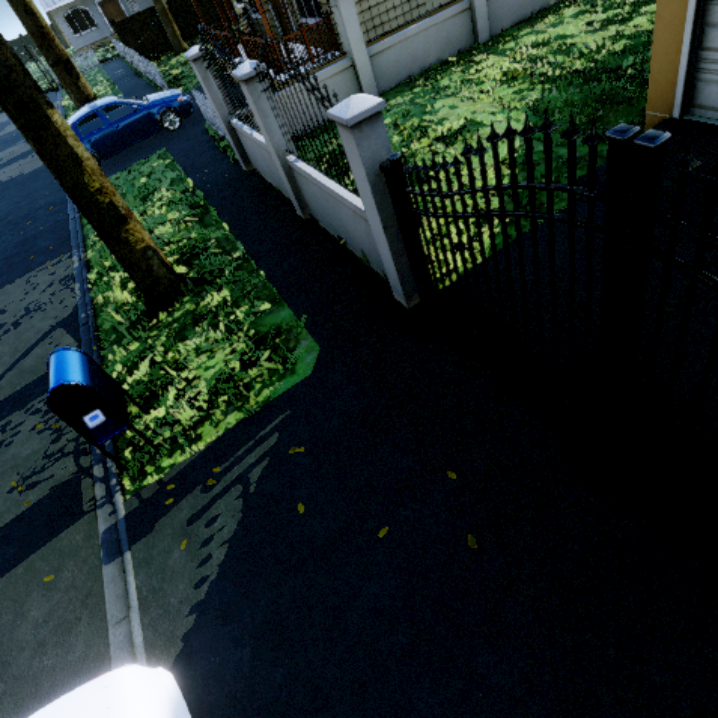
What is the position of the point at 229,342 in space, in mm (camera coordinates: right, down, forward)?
(-1786, -250, 6720)

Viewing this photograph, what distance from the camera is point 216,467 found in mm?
5358

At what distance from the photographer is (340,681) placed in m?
3.64

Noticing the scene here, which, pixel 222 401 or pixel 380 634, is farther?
pixel 222 401

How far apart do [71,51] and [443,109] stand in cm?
4710

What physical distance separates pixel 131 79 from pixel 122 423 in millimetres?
25101

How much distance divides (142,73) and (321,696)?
2771 centimetres

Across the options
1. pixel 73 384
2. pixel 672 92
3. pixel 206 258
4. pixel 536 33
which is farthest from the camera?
pixel 536 33

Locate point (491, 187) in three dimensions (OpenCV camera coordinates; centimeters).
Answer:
(95, -124, 336)

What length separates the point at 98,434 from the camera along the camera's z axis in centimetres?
527

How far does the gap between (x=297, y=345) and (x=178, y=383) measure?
5.67 ft

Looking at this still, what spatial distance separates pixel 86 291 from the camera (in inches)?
365

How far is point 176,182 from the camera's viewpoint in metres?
11.6

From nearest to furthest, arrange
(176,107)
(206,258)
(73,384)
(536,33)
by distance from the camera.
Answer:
(73,384)
(206,258)
(536,33)
(176,107)

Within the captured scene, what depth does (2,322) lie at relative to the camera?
9487 millimetres

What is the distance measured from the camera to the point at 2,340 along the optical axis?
8.97m

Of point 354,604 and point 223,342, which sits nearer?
point 354,604

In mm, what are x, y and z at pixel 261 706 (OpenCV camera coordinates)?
(-717, 2554, 3733)

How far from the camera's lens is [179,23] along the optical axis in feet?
82.1

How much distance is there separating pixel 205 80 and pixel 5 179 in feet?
41.1

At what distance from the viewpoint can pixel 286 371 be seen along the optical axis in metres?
5.98

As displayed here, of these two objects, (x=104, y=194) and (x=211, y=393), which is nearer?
(x=211, y=393)

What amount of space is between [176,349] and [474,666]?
549cm
